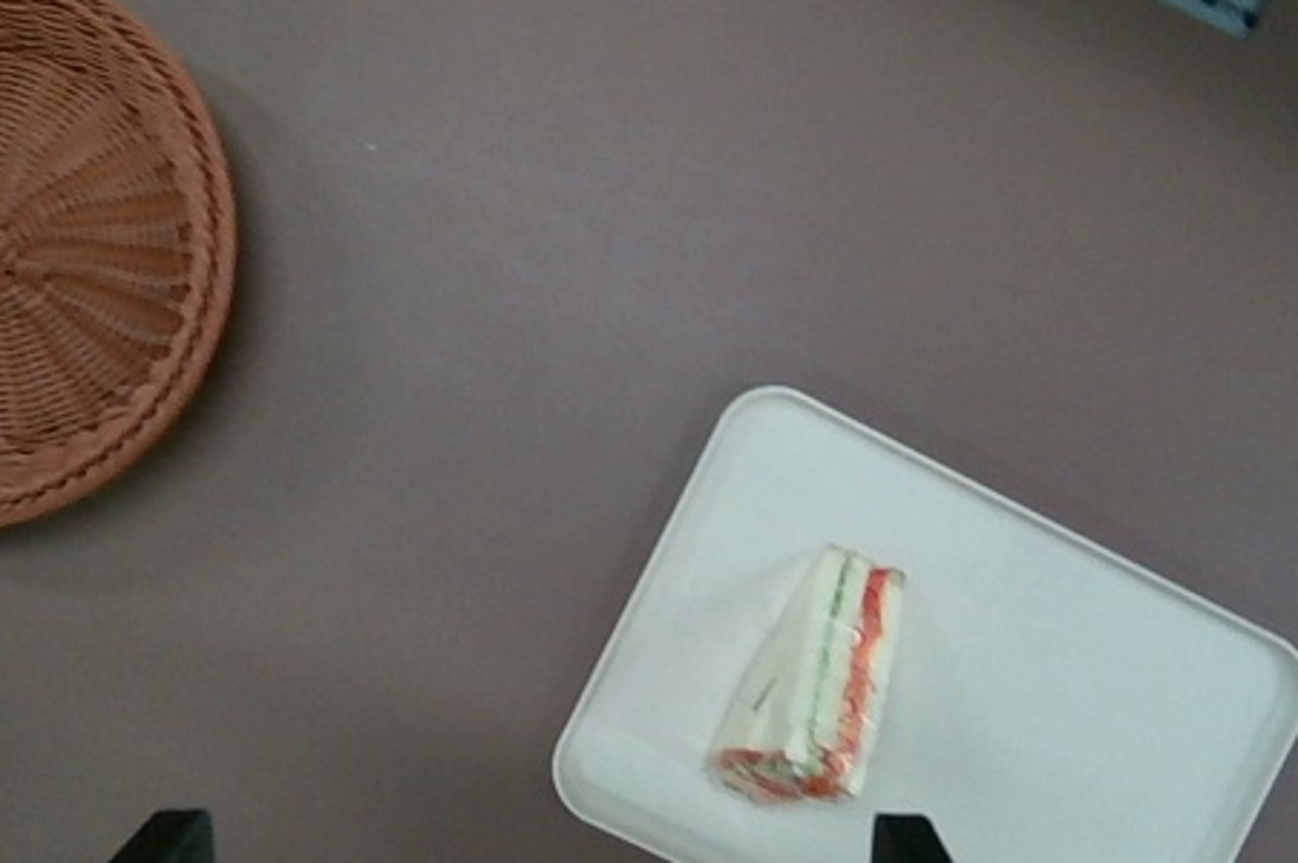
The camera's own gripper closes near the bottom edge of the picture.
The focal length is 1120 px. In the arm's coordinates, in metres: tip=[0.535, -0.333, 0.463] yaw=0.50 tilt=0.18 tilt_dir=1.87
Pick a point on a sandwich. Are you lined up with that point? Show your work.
Sandwich: at (815, 680)
Where the gripper would land: (579, 572)
Error right in the image: about 0.116 m
Error up in the image: about -0.049 m
Image right, in the arm's axes = (cos(yaw), sin(yaw)) = (cos(0.50), sin(0.50)) = (0.878, 0.479)
Image up, in the arm's axes = (-sin(yaw), cos(yaw)) = (-0.479, 0.878)
Move = error right * image right + error up * image up = 0.116 * (0.878, 0.479) + (-0.049) * (-0.479, 0.878) = (0.125, 0.013) m
Goal = tip + move = (0.535, -0.333) + (0.125, 0.013) = (0.660, -0.320) m
Length of the move = sqrt(0.125^2 + 0.013^2) = 0.126 m
Lined up (within 0.02 m)? 0.126 >= 0.02, so no
